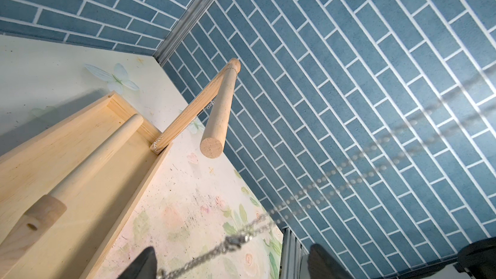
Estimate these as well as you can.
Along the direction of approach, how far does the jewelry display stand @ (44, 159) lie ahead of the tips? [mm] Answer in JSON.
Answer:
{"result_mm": 170}
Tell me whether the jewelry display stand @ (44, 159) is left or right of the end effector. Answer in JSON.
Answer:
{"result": "left"}
